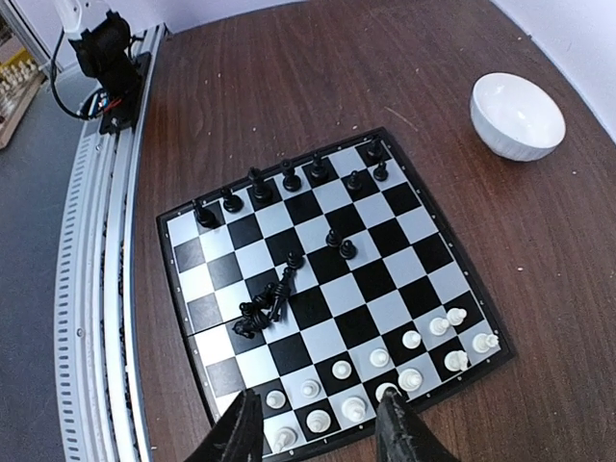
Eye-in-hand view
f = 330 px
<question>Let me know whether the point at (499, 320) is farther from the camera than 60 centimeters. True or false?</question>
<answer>false</answer>
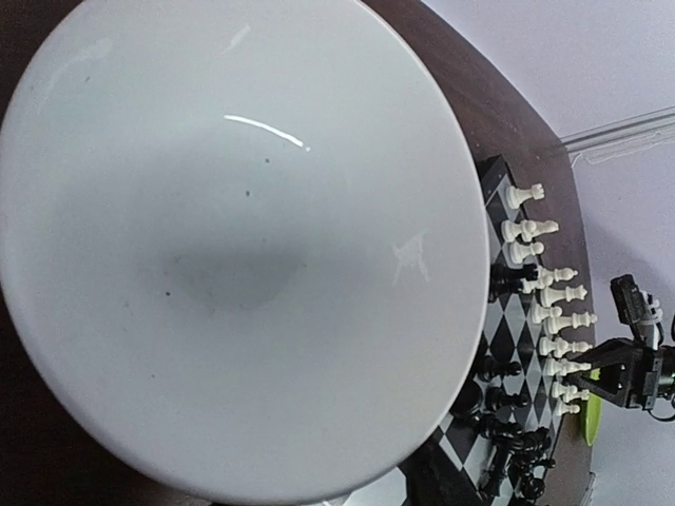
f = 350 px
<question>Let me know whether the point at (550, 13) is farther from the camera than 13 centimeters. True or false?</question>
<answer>true</answer>
